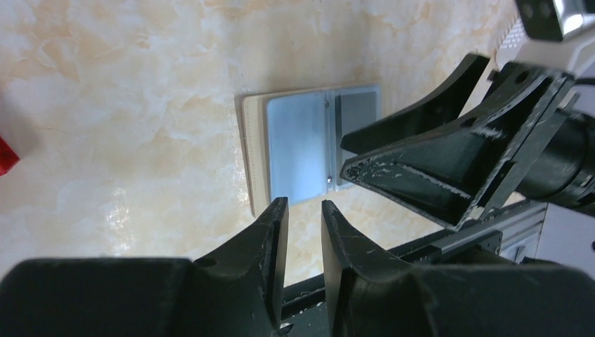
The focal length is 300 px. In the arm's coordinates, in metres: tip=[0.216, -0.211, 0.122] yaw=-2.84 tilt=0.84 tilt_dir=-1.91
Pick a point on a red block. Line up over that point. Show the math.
Red block: pixel (9, 158)
Where the gripper would land: (224, 166)
Offset right in the image ≈ -0.121 m
Offset up in the image ≈ 0.021 m
Image right, in the arm's axes = (cos(yaw), sin(yaw)) = (cos(-2.84), sin(-2.84)) = (-0.955, -0.297)
Image up, in the arm's axes = (-sin(yaw), cos(yaw)) = (0.297, -0.955)
Move = offset right × image right + offset up × image up = -0.121 × (-0.955, -0.297) + 0.021 × (0.297, -0.955) = (0.122, 0.016) m
New position = tip + move = (0.216, -0.211) + (0.122, 0.016) = (0.338, -0.195) m
Distance to move = √(0.122² + 0.016²) = 0.123 m
Lined up before the move (within 0.02 m)? 0.123 ≥ 0.02, so no
